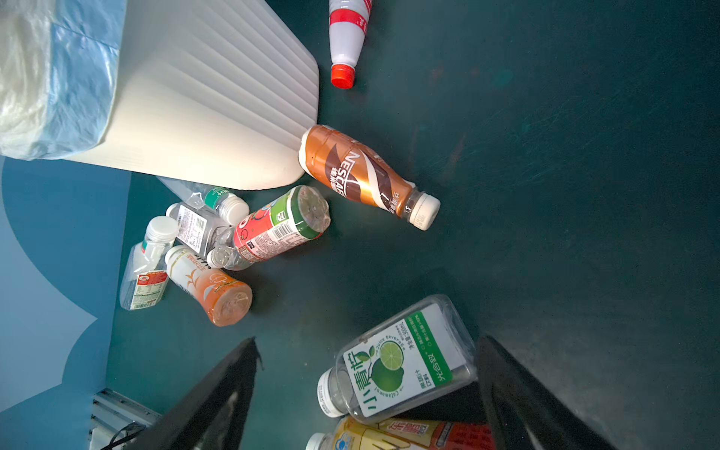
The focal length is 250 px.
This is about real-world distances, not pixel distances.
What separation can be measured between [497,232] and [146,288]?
22.47 inches

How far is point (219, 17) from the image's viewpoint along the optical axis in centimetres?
22.9

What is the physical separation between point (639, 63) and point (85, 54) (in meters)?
0.388

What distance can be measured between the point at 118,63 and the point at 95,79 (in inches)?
0.64

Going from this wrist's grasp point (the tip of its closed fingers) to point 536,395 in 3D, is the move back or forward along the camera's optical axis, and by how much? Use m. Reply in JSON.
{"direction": "back", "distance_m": 0.029}

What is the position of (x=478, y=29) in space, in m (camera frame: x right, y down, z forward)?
(0.123, -0.176, 0.267)

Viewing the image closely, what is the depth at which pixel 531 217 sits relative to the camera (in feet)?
0.721

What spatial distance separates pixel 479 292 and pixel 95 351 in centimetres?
86.9

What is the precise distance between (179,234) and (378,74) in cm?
41.2

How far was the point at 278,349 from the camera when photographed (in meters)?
0.343

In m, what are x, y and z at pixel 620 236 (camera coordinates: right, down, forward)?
(0.195, 0.020, 0.190)

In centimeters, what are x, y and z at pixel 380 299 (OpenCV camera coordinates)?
(2.0, 9.5, 27.9)

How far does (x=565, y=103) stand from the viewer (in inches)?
8.62

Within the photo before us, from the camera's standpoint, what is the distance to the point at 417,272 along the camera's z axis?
0.263 metres

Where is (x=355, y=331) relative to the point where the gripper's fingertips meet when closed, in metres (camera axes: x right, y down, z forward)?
(-0.006, 0.082, 0.194)

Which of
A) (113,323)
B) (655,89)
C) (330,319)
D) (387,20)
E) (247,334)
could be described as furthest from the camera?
(113,323)

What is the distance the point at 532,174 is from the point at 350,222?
193 mm

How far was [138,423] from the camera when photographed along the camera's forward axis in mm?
484

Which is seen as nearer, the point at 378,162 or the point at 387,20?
the point at 378,162

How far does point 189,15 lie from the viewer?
8.08 inches

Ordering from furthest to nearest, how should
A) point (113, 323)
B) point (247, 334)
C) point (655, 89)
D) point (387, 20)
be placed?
1. point (113, 323)
2. point (247, 334)
3. point (387, 20)
4. point (655, 89)

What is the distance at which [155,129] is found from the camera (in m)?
0.200

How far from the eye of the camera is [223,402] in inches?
2.98

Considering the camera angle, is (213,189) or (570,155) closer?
(570,155)

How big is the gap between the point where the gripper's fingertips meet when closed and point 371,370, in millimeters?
162

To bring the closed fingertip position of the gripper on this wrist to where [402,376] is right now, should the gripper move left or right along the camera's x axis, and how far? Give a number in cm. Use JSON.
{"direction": "right", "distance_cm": 3.6}

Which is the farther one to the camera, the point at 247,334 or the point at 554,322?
the point at 247,334
